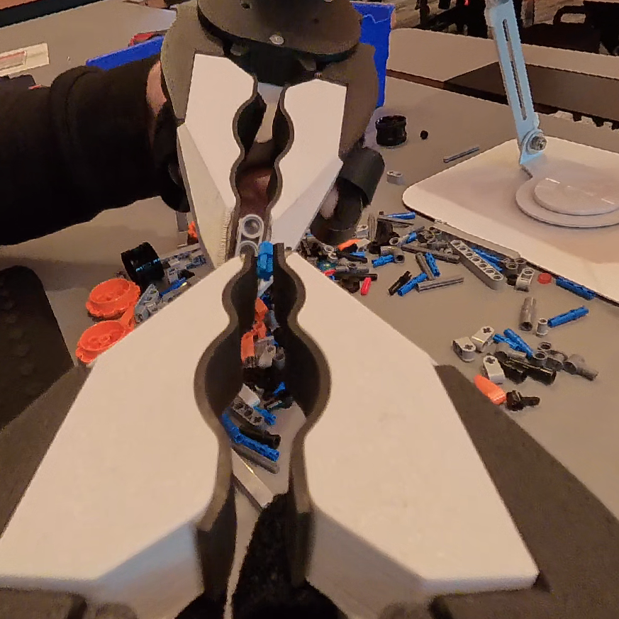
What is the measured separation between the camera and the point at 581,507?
7.5 cm

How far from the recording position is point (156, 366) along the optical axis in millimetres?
92

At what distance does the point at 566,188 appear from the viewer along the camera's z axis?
43.9 centimetres

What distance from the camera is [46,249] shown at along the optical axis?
49.8 cm

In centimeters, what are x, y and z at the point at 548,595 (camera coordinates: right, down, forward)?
(2.6, 3.1, 6.4)

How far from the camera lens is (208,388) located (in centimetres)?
9.3

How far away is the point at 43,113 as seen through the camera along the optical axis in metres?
0.364

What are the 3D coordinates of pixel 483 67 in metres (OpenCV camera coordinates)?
(0.209, -0.298, 0.727)

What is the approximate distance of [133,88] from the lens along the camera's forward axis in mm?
345

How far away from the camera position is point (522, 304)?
35.9cm

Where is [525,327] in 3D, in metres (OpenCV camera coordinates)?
(0.122, 0.010, 0.340)

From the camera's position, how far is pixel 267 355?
1.072 ft
